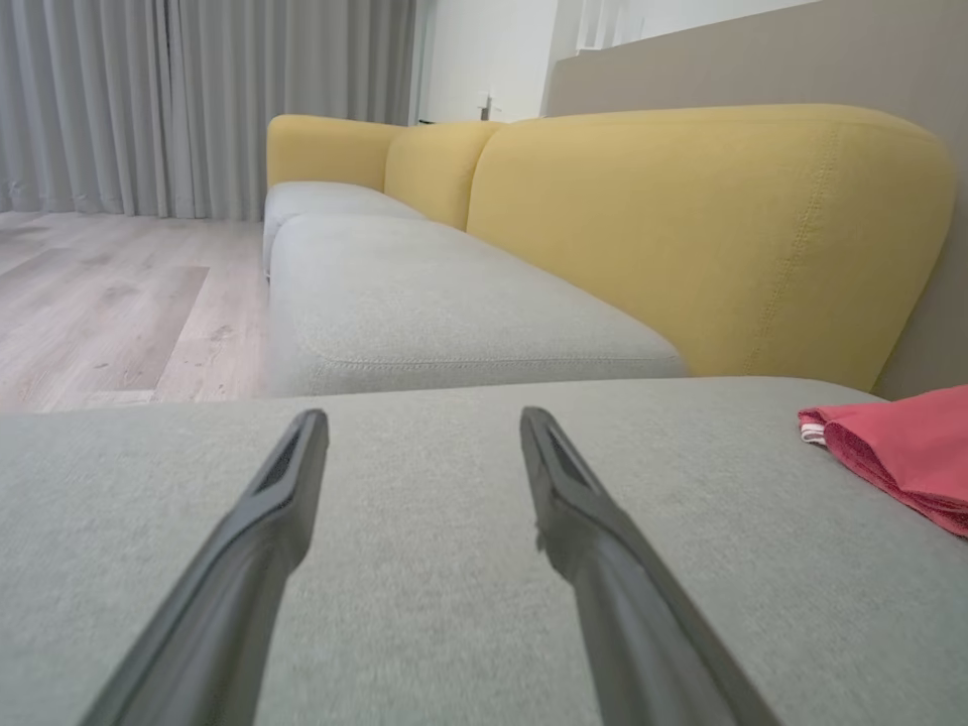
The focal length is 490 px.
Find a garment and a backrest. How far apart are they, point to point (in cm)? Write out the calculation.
Garment: at (956, 447), depth: about 30.0 cm
Backrest: at (745, 220), depth: about 64.8 cm
Difference across the image: about 27.5 cm
Depth difference = 64.8 - 30.0 = 34.8 cm
Straight-line distance = sqrt(difference across the image^2 + depth difference^2) = sqrt(27.5^2 + 34.8^2) = 44.4 cm
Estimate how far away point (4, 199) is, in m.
2.875
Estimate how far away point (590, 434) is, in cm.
33.6
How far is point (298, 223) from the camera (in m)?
1.259
